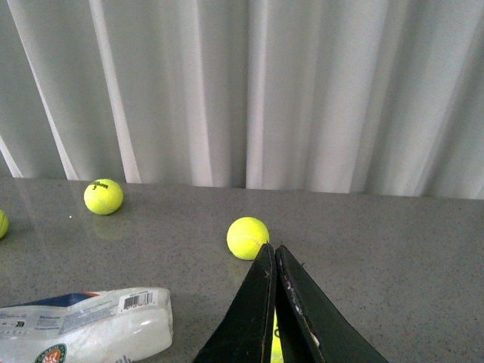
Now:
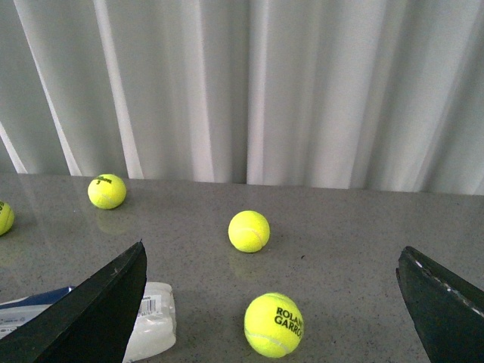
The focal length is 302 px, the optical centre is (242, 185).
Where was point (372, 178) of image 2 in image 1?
[373, 182]
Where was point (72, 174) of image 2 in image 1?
[68, 178]
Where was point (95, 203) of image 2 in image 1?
[91, 208]
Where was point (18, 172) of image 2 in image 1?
[14, 176]
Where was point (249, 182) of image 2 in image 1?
[248, 186]
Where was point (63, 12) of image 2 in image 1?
[58, 14]
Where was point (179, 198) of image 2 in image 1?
[177, 203]
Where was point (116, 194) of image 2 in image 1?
[112, 200]
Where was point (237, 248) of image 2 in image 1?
[235, 255]
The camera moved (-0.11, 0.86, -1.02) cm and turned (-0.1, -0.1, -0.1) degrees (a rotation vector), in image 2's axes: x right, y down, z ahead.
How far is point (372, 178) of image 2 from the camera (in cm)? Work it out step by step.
Match in image 1: (373, 182)
Lens distortion: small
Without the rotation = (373, 182) rotated by (0.1, 0.1, 0.1) degrees = (374, 182)
Disparity in y = 182 - 178 = 4 px, too small to triangulate
Estimated depth: about 70.9 cm
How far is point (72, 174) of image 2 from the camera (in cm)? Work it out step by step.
Match in image 1: (68, 178)
Lens distortion: small
Without the rotation = (68, 178) rotated by (0.1, 0.1, 0.1) degrees = (69, 177)
Disparity in x = 69 - 72 = -3 px, too small to triangulate
Estimated depth: about 73.9 cm
